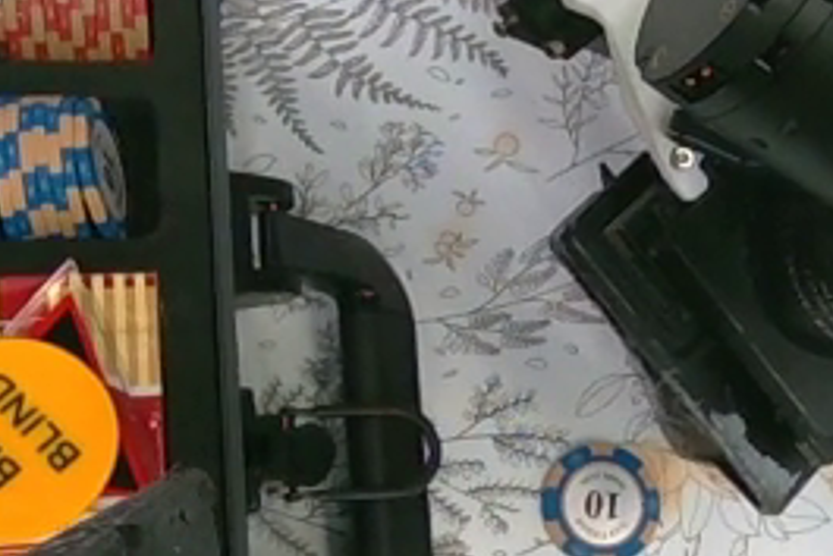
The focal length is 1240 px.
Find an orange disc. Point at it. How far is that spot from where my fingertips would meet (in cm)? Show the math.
Where the fingertips would meet: pixel (558, 509), depth ≈ 14.9 cm
Orange disc: pixel (7, 428), depth ≈ 29.1 cm
Forward = object depth − fingertip depth = 29.1 − 14.9 = 14.2 cm
Right of the fingertips ≈ -13.2 cm
Down from the fingertips ≈ 0.0 cm
Distance = √(forward² + right² + down²) = √(14.2² + (-13.2)² + 0.0²) = 19.4 cm
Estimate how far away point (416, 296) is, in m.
0.41
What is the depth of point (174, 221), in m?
0.34
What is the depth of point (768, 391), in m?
0.32
